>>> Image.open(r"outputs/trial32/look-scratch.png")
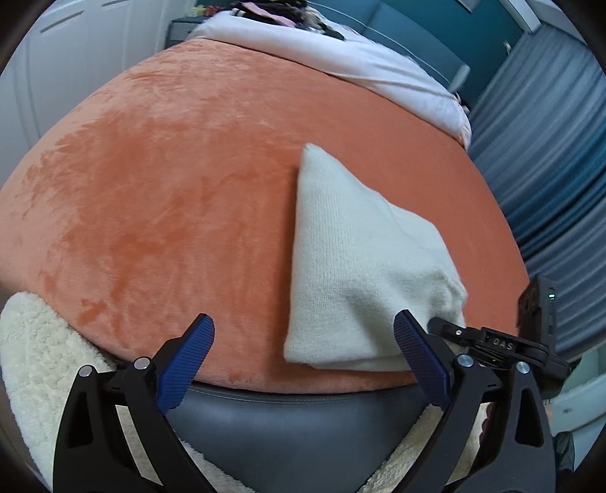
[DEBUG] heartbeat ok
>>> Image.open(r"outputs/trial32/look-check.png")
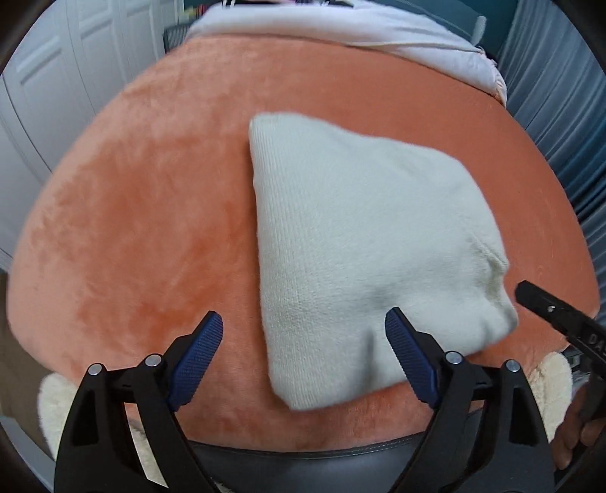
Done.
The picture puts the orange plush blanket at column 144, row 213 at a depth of 8 inches.
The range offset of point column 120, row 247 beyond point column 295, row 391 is 2 inches.
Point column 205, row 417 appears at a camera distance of 6 inches.
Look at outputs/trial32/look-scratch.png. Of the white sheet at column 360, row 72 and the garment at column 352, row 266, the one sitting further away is the white sheet.
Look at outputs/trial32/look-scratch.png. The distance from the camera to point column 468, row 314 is 14 inches.
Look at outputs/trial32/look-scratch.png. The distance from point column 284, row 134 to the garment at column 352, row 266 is 12 inches.
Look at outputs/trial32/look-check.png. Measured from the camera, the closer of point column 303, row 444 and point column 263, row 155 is point column 303, row 444.
